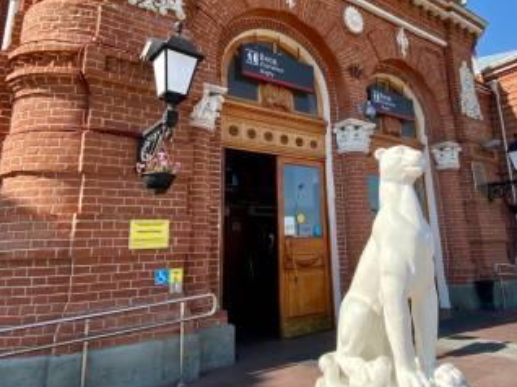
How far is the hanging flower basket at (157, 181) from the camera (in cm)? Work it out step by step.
Edges: (143, 178), (175, 178)
Physical size: about 35.5 cm
Apparent size = 175 - 143 = 32 px
Focal length: about 420 px
Depth = focal length * physical size / apparent size = 420 * 35.5 / 32 = 465.9 cm
